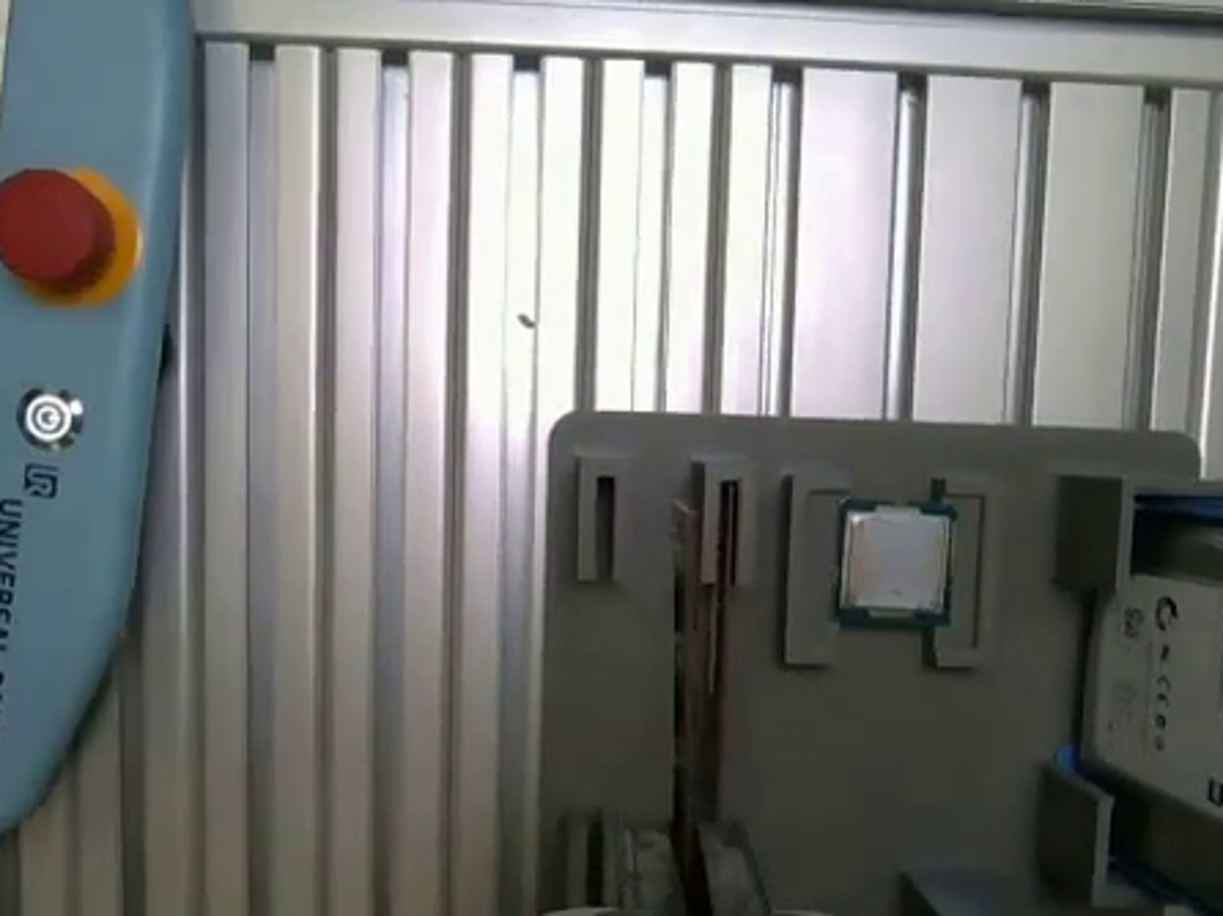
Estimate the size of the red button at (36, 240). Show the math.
Physical span ≈ 2.9 cm
Endpoints: (8, 269), (88, 189)
Apparent span = sqrt((88 - 8)^2 + (269 - 189)^2) = 113 px
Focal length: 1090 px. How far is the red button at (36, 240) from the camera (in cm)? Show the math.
Distance = focal length * physical span / apparent span = 1090 * 2.9 / 113 = 28.0 cm
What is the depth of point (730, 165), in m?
0.333
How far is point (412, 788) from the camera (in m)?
0.344
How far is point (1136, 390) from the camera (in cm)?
34.7
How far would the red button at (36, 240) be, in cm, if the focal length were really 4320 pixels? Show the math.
Distance = focal length * physical span / apparent span = 4320 * 2.9 / 113 = 110.9 cm
